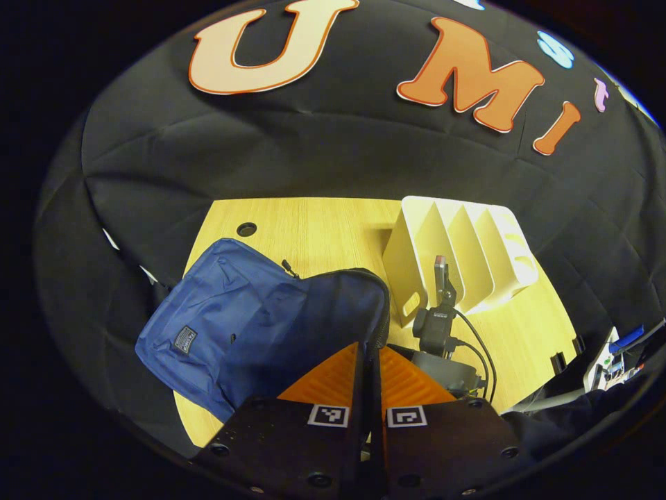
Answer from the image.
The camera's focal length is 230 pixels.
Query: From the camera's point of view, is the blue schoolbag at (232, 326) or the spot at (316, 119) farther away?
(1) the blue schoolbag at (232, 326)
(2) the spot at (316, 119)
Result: 2
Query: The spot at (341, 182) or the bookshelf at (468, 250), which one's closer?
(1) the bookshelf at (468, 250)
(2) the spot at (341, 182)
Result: 1
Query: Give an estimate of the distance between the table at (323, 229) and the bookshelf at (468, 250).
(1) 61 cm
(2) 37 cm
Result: 2
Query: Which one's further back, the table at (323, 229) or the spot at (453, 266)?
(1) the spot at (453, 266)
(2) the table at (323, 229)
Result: 2
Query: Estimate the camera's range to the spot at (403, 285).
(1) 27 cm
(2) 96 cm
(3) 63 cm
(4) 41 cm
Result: 4
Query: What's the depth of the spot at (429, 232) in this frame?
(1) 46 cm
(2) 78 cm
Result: 1
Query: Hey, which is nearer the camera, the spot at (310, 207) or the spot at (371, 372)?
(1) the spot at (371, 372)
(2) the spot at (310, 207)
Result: 1
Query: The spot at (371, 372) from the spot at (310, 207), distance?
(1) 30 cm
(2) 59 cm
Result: 2
